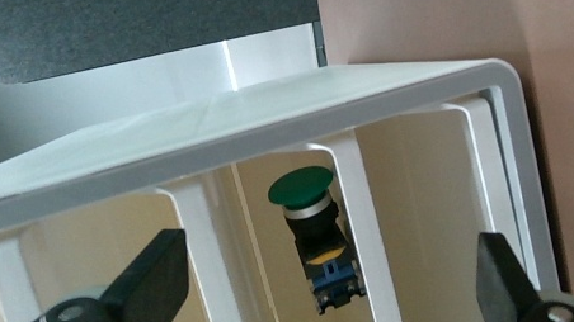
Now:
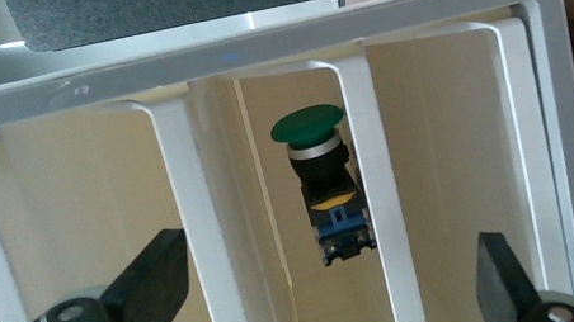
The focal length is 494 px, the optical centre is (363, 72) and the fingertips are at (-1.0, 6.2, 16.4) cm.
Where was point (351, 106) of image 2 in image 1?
[344, 182]
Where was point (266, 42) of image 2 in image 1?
[270, 134]
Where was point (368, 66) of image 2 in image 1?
[358, 144]
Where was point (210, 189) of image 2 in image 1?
[223, 257]
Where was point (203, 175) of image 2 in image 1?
[218, 246]
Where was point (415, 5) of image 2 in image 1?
[398, 95]
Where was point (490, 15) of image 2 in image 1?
[461, 98]
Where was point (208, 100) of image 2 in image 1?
[216, 177]
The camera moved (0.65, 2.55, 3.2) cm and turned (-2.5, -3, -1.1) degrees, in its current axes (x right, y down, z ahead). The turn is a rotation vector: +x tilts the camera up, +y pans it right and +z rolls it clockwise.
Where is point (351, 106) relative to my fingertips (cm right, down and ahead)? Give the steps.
Match in image 1: (344, 182)
Lens distortion: small
Without the rotation = (344, 182) rotated by (2.5, 3, 1.1) degrees = (368, 159)
Parallax in y = 159 - 106 = 53 px
Pixels from centre = 159 - 72 = 87 px
Depth = (focal length * move down - pixels from centre * move ahead) / parallax = (494 * 2.55 - 87 * 3.2) / 53 = (1259.7 - 278.4) / 53 = 981.3 / 53 = 18.5 cm
Right of the camera = (x - centre x) * depth / focal length = (351 - 363) * 18.5 / 494 = -0.4 cm
Down from the camera = (y - centre y) * depth / focal length = (106 - 72) * 18.5 / 494 = 1.3 cm
From the fingertips = (right, down, depth) - fingertips = (-0.4, 1.3, 18.5) - (-1.0, 6.2, 16.4) = (0.6, -4.9, 2.1) cm
Between the fingers? no
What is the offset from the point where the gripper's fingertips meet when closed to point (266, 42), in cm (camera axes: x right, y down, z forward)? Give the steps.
Match in image 1: (270, 134)
Lens distortion: small
Without the rotation = (270, 134) rotated by (2.5, 3, 1.1) degrees = (296, 110)
Parallax in y = 110 - 42 = 68 px
Pixels from centre = 110 - 72 = 38 px
Depth = (focal length * move down - pixels from centre * move ahead) / parallax = (494 * 2.55 - 38 * 3.2) / 68 = (1259.7 - 121.6) / 68 = 1138.1 / 68 = 16.7 cm
Right of the camera = (x - centre x) * depth / focal length = (266 - 363) * 16.7 / 494 = -3.3 cm
Down from the camera = (y - centre y) * depth / focal length = (42 - 72) * 16.7 / 494 = -1.0 cm
From the fingertips = (right, down, depth) - fingertips = (-3.3, -1.0, 16.7) - (-1.0, 6.2, 16.4) = (-2.3, -7.2, 0.3) cm
Between the fingers? no
